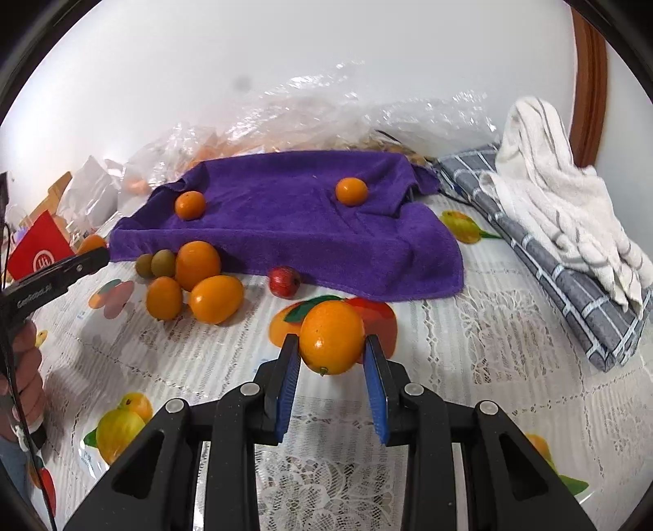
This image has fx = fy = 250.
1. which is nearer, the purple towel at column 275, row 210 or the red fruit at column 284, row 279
red fruit
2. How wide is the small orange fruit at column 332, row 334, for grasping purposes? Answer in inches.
1.1
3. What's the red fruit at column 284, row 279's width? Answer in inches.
0.9
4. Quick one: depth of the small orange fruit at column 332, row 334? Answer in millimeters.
104
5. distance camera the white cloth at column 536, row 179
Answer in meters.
0.180
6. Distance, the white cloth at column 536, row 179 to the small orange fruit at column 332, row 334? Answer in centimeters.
25.5
